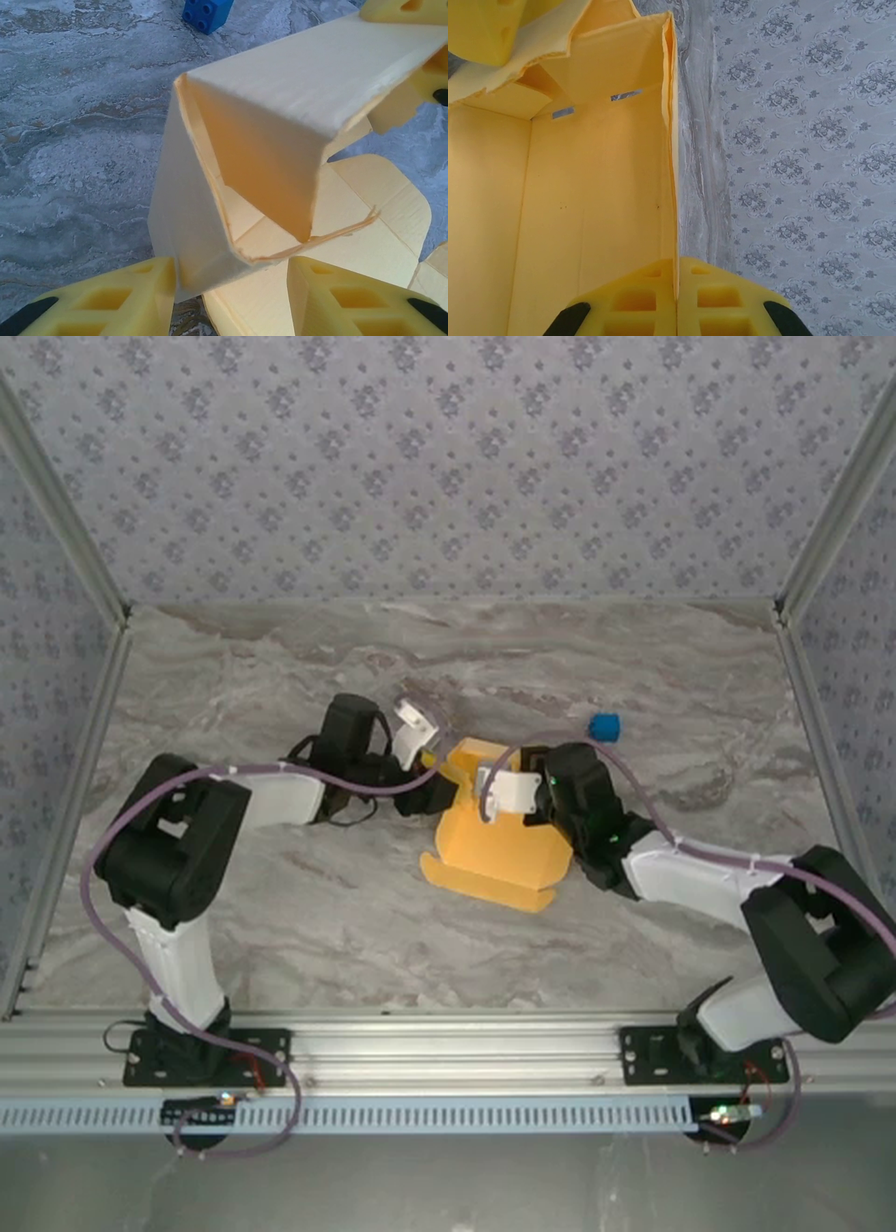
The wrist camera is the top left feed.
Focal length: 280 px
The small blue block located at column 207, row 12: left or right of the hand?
left

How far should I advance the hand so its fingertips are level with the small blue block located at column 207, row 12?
approx. 8.7 inches

